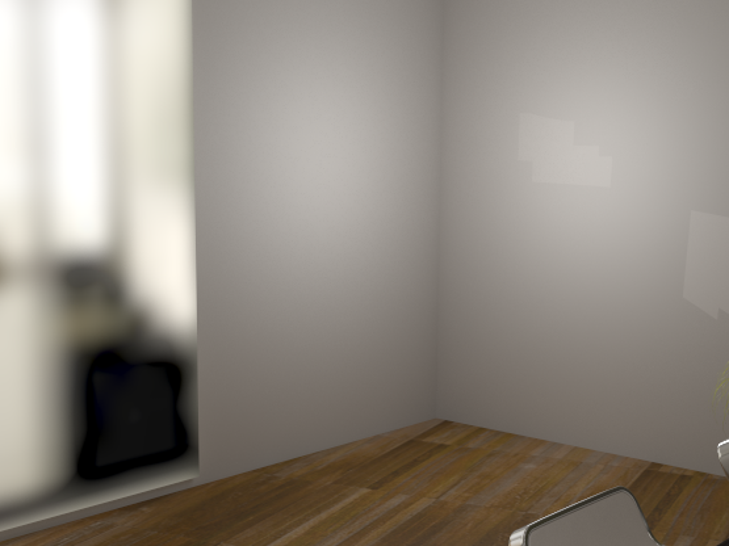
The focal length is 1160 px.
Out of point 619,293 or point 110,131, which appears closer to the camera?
point 110,131

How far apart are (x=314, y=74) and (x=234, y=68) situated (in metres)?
0.49

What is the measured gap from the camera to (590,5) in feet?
18.3

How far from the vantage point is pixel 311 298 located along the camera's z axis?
18.3ft

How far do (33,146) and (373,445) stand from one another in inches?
91.4

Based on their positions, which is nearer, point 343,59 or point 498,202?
point 343,59

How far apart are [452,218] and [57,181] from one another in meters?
2.39

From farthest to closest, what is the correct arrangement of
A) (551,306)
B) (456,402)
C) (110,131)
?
(456,402)
(551,306)
(110,131)

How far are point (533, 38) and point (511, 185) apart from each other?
74cm

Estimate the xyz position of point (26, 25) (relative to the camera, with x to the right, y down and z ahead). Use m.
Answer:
(-1.21, -0.89, 4.34)

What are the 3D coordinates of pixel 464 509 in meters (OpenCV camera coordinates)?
(0.42, 0.99, 4.80)

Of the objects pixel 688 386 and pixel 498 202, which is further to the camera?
pixel 498 202

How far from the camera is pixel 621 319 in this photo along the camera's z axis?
559 centimetres

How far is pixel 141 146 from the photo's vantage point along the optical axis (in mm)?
4755

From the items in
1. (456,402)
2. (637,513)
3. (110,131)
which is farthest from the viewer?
(456,402)

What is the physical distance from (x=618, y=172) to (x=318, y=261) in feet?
4.91

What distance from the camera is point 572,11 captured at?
18.5 feet

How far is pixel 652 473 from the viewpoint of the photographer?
5340 mm

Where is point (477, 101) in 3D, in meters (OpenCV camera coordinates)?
(0.59, -0.89, 6.06)

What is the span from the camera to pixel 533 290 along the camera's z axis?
5916mm

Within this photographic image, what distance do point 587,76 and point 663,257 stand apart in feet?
3.14

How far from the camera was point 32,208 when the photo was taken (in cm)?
441

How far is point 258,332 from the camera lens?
5.35 m
